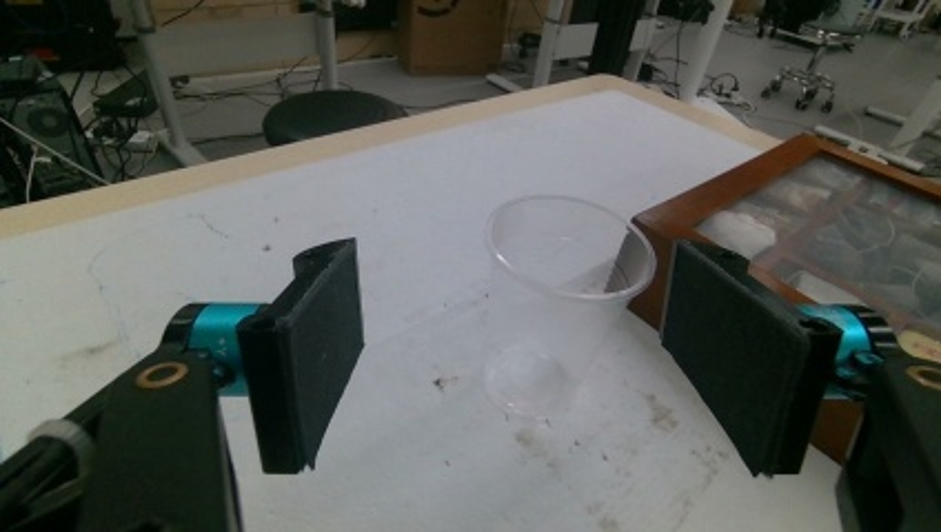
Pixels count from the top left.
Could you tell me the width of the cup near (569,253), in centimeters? 5.8 centimeters
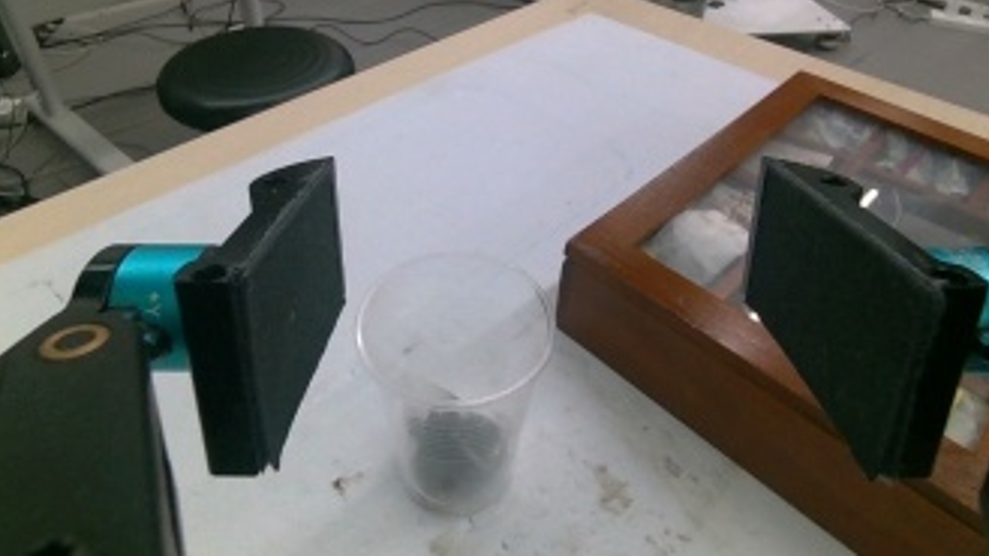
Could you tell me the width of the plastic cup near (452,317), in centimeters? 5.0 centimeters
